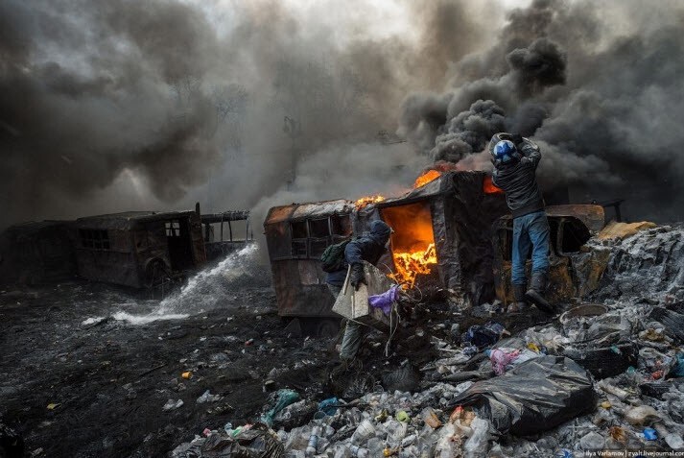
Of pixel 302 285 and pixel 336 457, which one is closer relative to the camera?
pixel 336 457

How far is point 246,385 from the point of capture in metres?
4.75

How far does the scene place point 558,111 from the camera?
53.8 feet

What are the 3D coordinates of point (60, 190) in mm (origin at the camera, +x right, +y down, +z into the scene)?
(-14585, -1991, 18219)

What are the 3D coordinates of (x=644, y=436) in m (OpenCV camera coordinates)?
(1.76, 1.21, 2.04)

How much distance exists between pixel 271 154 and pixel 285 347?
85.6 feet

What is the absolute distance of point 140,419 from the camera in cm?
412

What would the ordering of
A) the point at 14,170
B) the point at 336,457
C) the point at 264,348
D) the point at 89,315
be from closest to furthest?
the point at 336,457, the point at 264,348, the point at 89,315, the point at 14,170

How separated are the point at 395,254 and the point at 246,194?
23797 mm

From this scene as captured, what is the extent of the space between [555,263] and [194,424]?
15.6ft

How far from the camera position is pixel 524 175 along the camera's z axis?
4215 mm

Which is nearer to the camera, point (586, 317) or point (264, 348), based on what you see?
point (586, 317)

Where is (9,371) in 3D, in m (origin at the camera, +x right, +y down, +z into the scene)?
(-5.89, 2.51, 6.21)

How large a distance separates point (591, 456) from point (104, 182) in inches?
925

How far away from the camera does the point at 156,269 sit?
11.4m

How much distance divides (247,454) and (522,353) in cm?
240

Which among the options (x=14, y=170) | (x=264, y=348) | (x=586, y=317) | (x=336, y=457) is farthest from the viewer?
(x=14, y=170)

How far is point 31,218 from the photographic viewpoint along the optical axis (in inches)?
677

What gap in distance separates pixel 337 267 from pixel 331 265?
82 mm

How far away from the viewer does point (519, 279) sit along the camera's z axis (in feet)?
14.1

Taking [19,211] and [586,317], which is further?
[19,211]

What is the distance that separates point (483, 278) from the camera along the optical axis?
5.55 m

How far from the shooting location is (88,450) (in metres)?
3.61
